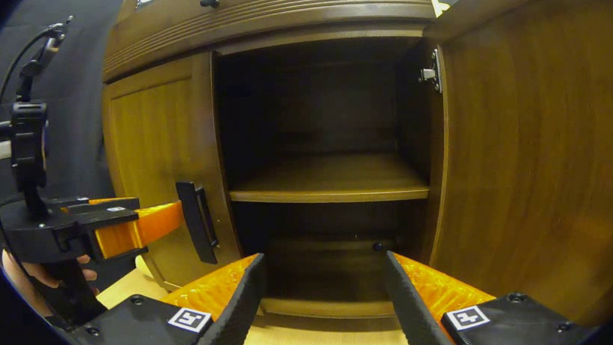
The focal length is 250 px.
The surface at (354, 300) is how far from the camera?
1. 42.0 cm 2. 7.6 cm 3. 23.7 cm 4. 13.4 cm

1

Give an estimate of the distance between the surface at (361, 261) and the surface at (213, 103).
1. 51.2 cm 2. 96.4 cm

1

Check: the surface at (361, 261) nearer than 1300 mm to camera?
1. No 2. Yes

2

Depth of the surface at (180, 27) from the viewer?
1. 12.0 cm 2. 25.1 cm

2

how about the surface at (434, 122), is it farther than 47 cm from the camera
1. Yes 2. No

2

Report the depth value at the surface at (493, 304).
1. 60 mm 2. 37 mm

1

